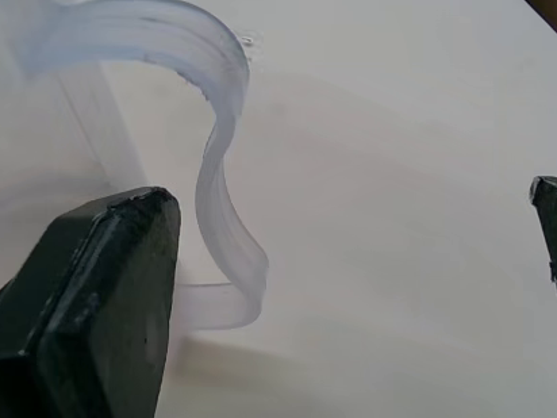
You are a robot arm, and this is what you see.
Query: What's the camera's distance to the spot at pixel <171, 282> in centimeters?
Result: 9.2cm
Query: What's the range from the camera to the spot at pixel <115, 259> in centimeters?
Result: 6.6cm
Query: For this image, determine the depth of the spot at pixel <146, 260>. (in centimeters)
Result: 7.5cm
